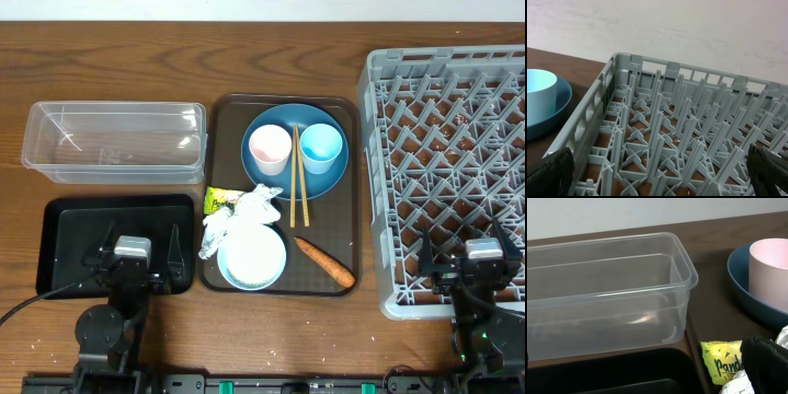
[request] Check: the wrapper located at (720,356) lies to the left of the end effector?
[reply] no
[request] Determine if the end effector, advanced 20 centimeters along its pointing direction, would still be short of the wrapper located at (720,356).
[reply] no
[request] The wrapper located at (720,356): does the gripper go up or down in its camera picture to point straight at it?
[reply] down
